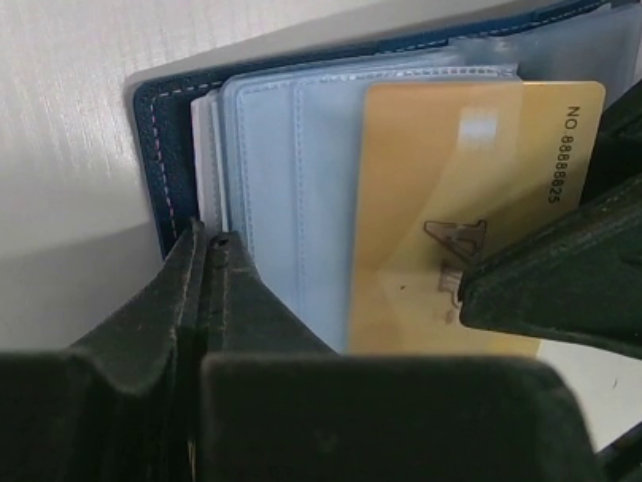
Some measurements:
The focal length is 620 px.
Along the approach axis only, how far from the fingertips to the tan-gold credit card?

0.008 meters

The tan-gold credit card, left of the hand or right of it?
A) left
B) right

B) right

